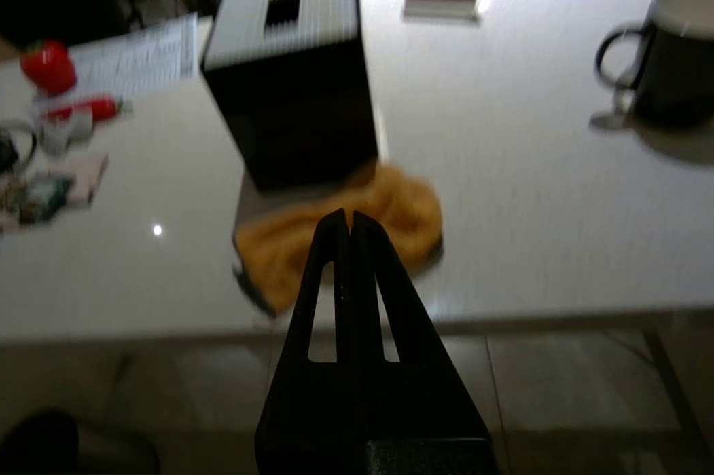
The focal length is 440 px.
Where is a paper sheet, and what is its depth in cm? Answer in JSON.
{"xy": [130, 65], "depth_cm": 74.7}
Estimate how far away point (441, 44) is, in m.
0.559
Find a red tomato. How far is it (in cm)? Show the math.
Location: (46, 63)
Opposite edges: (30, 79), (70, 58)
Size in the image = √((70 − 30)² + (79 − 58)²) = 45 px
True size ≈ 7.1 cm
Distance from the camera = focal length × true size / size in the image = 440 × 7.1 / 45 = 69.4 cm
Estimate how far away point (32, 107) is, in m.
0.735
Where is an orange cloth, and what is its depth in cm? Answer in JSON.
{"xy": [393, 197], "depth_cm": 39.3}
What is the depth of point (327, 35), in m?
0.331
